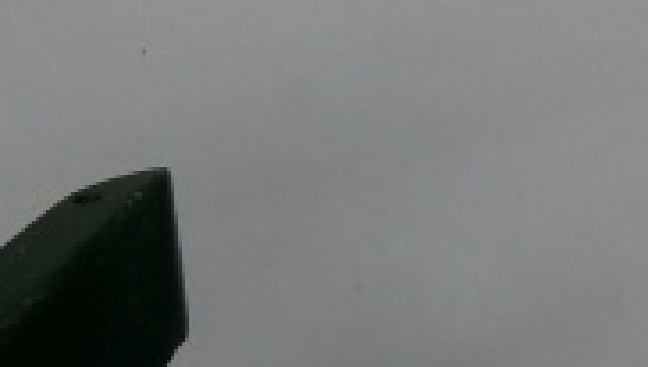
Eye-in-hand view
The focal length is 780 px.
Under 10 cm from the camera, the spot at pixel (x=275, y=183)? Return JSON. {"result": false}
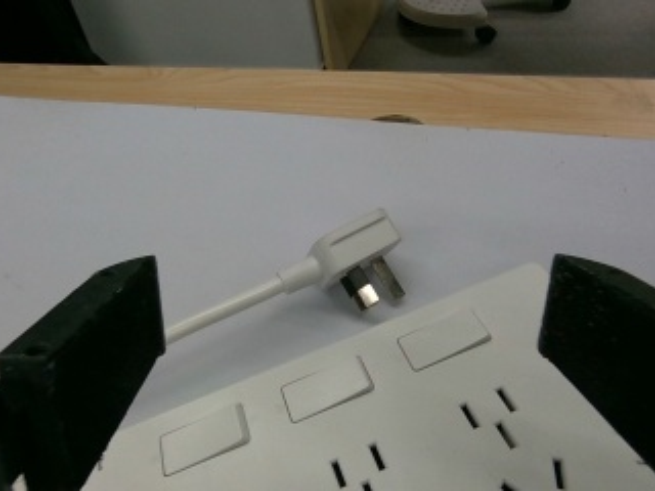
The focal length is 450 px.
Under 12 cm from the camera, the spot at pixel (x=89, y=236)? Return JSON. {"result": false}
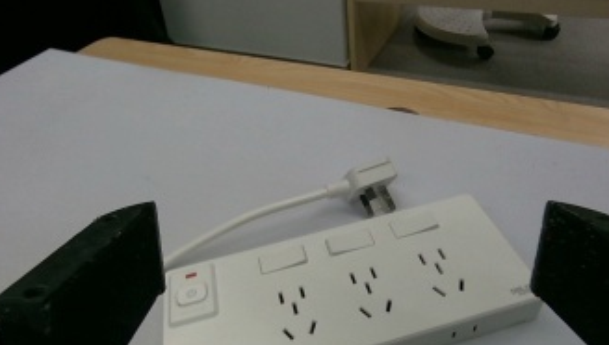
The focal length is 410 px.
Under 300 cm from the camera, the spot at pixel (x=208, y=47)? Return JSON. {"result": true}
